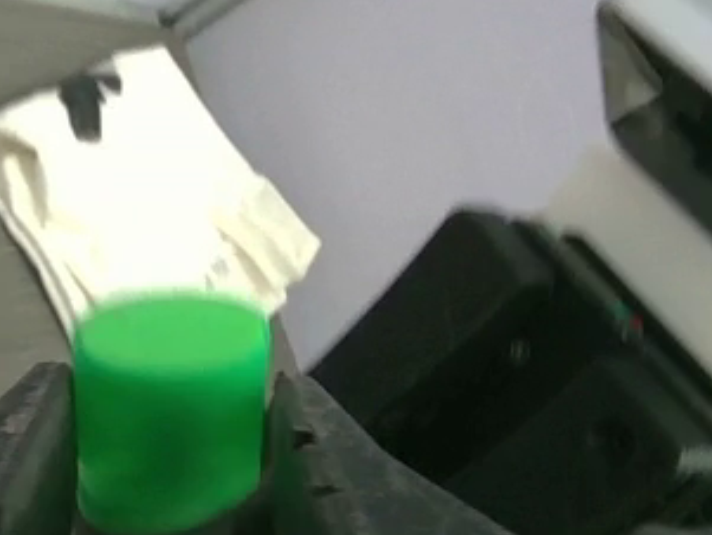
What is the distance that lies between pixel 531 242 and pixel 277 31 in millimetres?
720

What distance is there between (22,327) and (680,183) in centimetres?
50.1

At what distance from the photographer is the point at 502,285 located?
0.618ft

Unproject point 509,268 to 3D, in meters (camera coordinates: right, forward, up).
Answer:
(0.026, 0.189, 0.000)

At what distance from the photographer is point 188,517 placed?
148mm

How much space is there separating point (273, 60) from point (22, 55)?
0.244 meters

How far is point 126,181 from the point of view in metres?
0.700

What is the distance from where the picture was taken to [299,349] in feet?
2.858

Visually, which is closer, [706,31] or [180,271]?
[706,31]

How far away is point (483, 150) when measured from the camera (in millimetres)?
796

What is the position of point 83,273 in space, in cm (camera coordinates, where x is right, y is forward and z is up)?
(-17.8, 64.9, -0.4)

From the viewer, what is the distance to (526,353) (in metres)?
0.196

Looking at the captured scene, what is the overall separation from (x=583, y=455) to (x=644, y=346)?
0.076 feet

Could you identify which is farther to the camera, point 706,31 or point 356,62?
point 356,62

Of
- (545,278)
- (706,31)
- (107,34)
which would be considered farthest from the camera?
(107,34)

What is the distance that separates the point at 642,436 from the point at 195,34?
0.807 meters

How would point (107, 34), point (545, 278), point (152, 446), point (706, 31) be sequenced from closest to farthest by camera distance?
point (152, 446), point (706, 31), point (545, 278), point (107, 34)

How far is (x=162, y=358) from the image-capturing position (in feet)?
0.422

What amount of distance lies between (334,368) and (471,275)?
32 millimetres

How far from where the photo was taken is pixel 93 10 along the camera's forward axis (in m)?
0.798

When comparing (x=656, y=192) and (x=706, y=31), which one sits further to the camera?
(x=656, y=192)

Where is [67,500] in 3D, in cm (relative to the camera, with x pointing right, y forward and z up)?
(-4.1, 13.9, -3.3)

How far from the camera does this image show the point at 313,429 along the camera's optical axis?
0.116 metres
